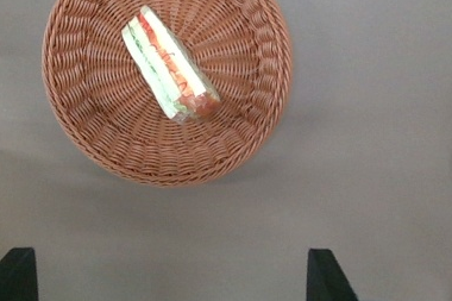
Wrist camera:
gripper approach distance the basket seen at (94,132) = 417 mm.
sideways alignment to the basket seen at (94,132) = Left: 131 mm.
